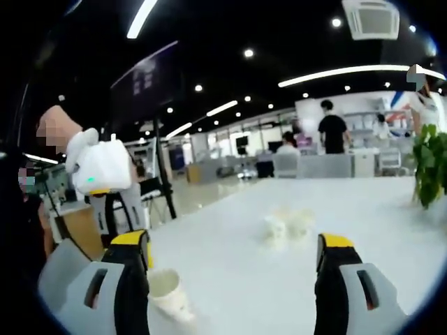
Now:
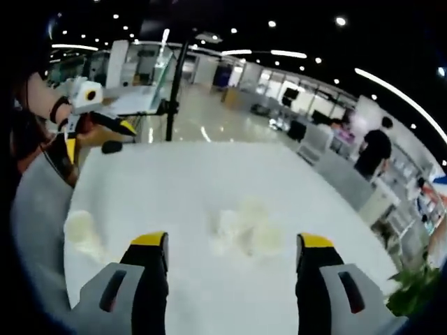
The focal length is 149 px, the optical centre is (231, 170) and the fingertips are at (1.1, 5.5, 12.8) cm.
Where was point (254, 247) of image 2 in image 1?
[303, 226]
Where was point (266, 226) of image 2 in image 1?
[300, 212]
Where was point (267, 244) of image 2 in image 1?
[309, 218]
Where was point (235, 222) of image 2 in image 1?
[279, 220]
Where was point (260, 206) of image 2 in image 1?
[283, 207]
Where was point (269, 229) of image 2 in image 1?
[304, 211]
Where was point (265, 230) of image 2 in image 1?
[301, 214]
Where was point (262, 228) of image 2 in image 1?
[299, 214]
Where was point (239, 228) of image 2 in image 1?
[284, 222]
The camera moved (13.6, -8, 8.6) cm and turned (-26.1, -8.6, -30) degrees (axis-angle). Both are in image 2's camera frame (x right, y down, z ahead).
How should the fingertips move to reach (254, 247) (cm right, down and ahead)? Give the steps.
Match in image 1: (303, 226)
Lens distortion: too large to triangulate
Depth by eye ≈ 28.1 cm
Right of the camera ≈ 4.8 cm
Down from the camera ≈ 16.4 cm
From the fingertips = (right, down, depth) − fingertips = (4.8, 16.4, 28.1) − (1.1, 5.5, 12.8) = (3.7, 10.9, 15.3) cm
Between the fingers? no
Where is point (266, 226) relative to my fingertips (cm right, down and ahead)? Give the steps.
Match in image 1: (300, 212)
Lens distortion: too large to triangulate
Depth by eye ≈ 31.5 cm
Right of the camera ≈ 8.0 cm
Down from the camera ≈ 12.8 cm
From the fingertips = (right, down, depth) − fingertips = (8.0, 12.8, 31.5) − (1.1, 5.5, 12.8) = (6.9, 7.3, 18.7) cm
Between the fingers? no
